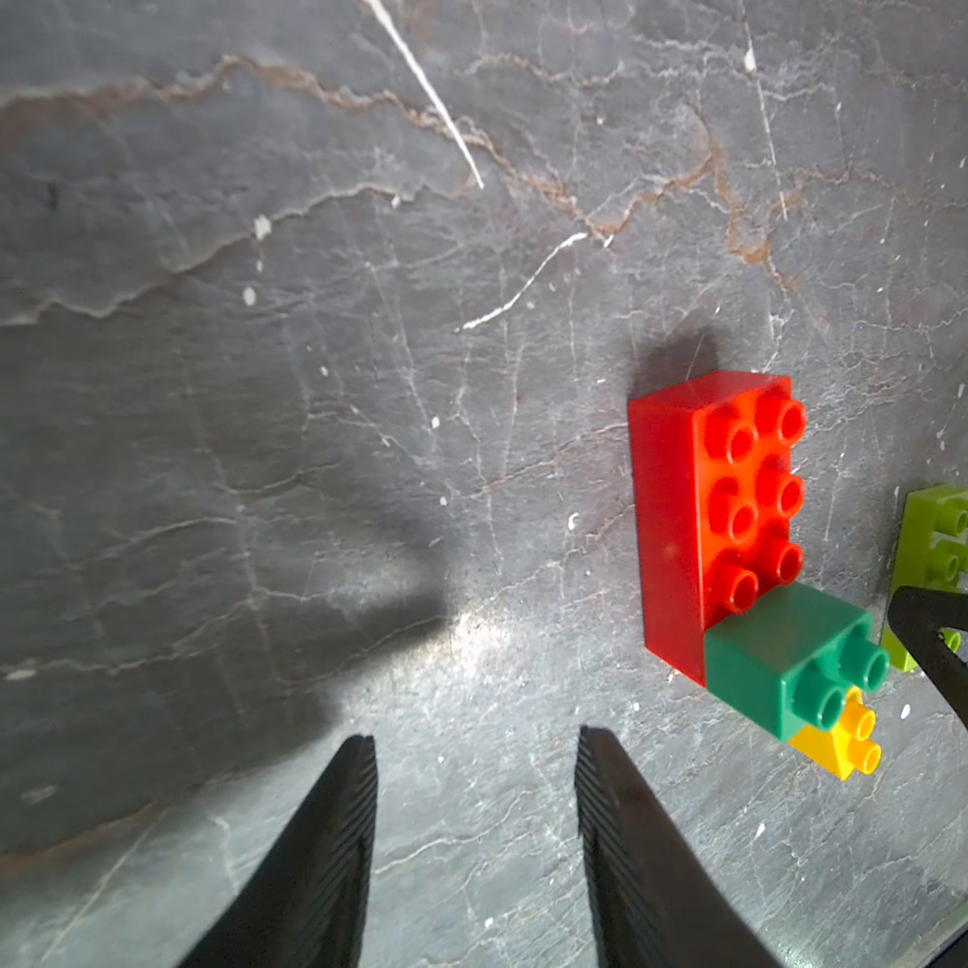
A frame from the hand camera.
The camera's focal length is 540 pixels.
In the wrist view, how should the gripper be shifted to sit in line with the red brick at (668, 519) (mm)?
Right by 43mm and up by 23mm.
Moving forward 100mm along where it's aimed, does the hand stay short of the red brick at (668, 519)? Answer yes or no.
No.
